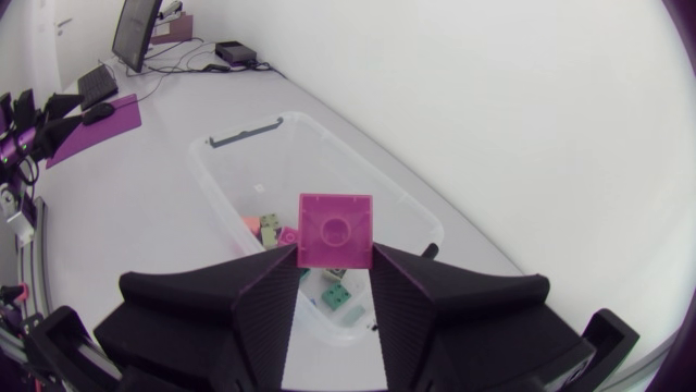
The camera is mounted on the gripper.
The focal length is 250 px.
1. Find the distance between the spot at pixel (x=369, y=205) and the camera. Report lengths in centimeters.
It's roughly 10.6cm from the lens.
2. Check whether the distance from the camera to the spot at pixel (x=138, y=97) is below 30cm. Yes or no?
no
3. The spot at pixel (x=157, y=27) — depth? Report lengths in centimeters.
It's about 130.3cm away.
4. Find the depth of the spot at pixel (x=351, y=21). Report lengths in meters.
It's roughly 0.610m from the lens.
